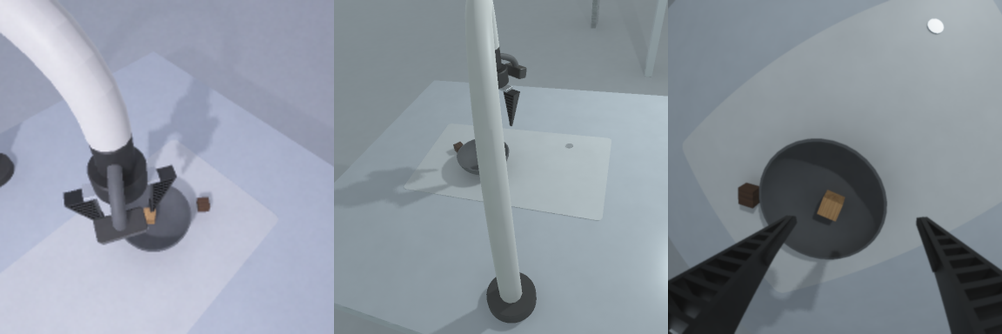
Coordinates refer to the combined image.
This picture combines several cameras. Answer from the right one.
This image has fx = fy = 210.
### The bowl is on the left or the right of the end effector?
left

### What tool-frame translation puts the tip on the coin? [millimetres]
right by 81, then up by 163, then forward by 139

### Given the gripper's current pointing direction, how far ahead of the fingertips is the bowl? [millimetres] Just the number.
134

